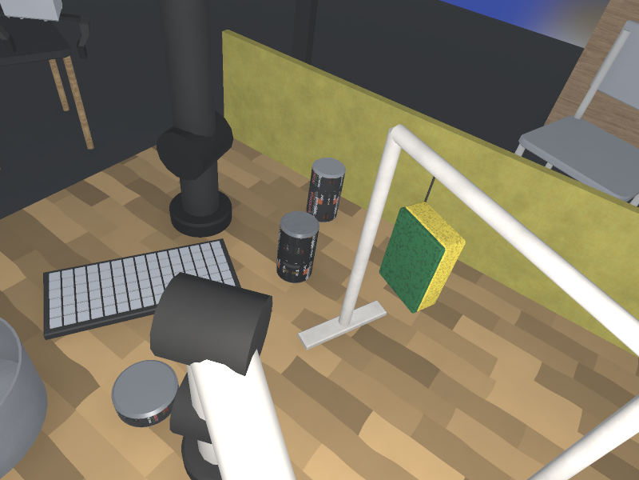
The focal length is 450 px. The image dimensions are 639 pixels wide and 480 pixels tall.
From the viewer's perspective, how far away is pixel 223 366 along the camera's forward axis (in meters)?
0.365

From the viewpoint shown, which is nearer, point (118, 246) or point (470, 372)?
point (470, 372)

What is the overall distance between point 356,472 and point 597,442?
1.043ft

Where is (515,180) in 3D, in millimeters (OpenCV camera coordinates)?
(367, -111, 843)

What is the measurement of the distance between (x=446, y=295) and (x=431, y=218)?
40.4 cm

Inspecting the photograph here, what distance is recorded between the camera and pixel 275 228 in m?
0.911

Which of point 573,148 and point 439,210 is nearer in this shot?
point 439,210

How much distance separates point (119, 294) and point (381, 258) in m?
0.477

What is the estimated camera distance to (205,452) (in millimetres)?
533

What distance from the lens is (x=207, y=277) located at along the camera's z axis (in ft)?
2.553

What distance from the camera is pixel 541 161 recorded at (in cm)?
252.9

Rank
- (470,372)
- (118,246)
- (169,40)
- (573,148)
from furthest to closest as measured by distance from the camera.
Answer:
(573,148)
(118,246)
(470,372)
(169,40)

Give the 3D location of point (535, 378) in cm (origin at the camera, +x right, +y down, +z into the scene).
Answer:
(35.3, 22.5, 73.7)

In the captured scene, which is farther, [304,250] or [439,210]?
[439,210]

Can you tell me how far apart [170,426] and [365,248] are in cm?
32.1

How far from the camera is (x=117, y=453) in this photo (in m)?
0.578

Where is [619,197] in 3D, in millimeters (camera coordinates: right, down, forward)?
(1018, -145, 1529)

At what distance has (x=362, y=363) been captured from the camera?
2.347 feet

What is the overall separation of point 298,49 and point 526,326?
1.531 m

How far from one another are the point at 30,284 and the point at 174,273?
229mm

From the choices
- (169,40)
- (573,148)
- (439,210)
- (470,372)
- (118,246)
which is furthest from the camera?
(573,148)

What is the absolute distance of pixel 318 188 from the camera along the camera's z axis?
0.880m

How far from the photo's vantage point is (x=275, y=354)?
0.708 meters
